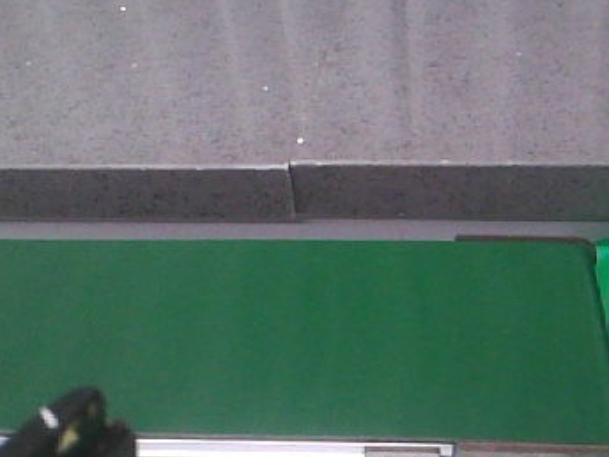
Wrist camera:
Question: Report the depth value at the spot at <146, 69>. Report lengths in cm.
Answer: It's 68.4 centimeters away.

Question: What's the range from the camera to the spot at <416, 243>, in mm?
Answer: It's roughly 494 millimeters from the lens.

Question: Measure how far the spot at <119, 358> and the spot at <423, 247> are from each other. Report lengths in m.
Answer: My estimate is 0.173 meters.

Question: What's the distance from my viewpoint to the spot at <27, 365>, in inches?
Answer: It's 17.6 inches away.

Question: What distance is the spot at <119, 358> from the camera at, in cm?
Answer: Roughly 44.5 centimeters.

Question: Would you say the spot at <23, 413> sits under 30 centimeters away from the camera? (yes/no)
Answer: no

